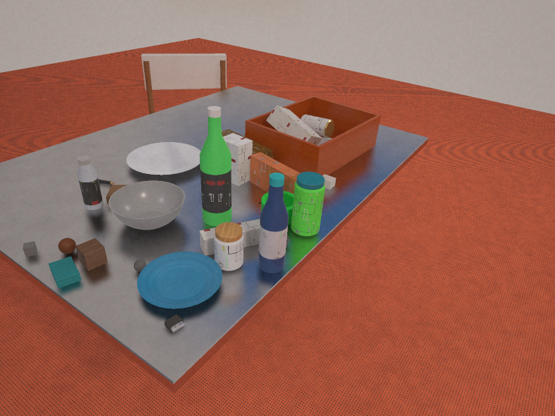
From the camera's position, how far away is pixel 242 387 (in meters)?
1.474

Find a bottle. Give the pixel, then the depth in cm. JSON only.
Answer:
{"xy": [89, 184], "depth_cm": 105.2}

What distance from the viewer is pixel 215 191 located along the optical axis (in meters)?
1.007

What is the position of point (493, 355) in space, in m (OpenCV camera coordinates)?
(0.869, 0.593, 1.654)

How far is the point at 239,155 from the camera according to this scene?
1191 mm

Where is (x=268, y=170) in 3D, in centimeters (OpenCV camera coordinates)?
(-2.5, -10.7, 118.2)

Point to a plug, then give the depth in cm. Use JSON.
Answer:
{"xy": [174, 323], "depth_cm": 77.2}

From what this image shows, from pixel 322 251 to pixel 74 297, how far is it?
147.6 cm

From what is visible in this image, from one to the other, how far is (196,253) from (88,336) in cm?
97.0

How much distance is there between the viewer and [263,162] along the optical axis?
1187mm

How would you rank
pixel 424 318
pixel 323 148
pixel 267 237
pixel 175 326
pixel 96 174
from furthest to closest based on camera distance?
pixel 424 318 → pixel 323 148 → pixel 96 174 → pixel 267 237 → pixel 175 326

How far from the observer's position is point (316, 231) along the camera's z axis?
3.429ft

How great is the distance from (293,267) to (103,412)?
92.5 cm

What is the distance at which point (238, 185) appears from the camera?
1240 millimetres

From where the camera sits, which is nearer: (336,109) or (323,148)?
(323,148)

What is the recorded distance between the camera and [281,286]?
92.1 cm

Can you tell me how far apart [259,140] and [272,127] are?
0.148 metres

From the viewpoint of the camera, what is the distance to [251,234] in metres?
0.983

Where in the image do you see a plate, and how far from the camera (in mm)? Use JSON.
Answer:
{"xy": [164, 158], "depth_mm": 1363}

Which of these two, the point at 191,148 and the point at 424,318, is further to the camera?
the point at 424,318
